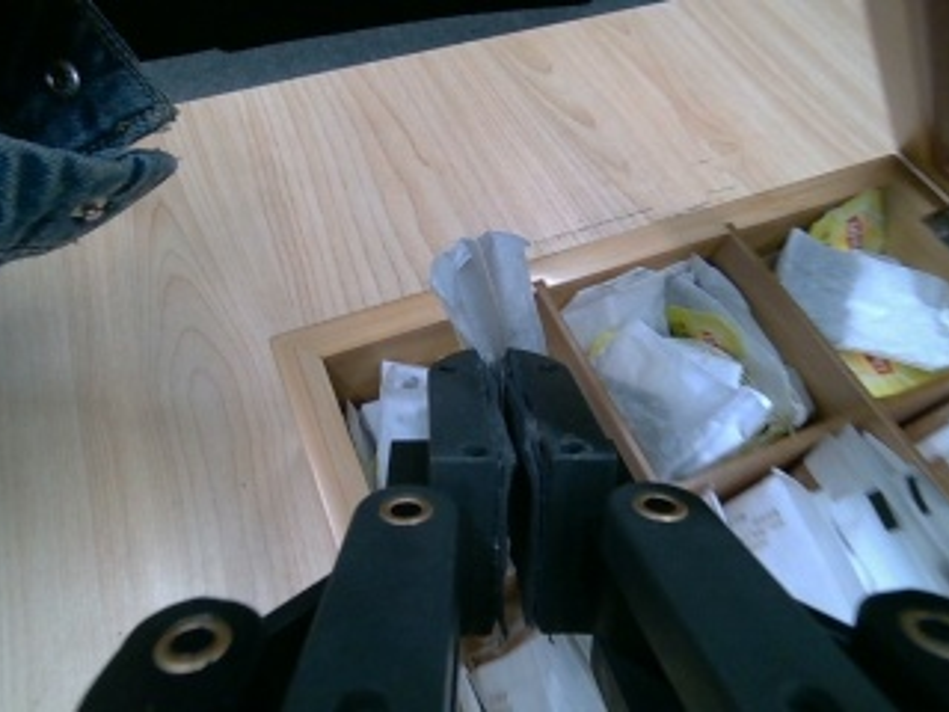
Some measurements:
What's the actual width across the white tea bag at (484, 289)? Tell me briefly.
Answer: Edge to edge, the white tea bag at (484, 289) spans 14 mm.
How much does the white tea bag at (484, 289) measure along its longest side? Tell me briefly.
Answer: At full length, the white tea bag at (484, 289) measures close to 21 mm.
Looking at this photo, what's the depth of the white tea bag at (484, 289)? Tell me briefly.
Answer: The white tea bag at (484, 289) is at a depth of 105 mm.
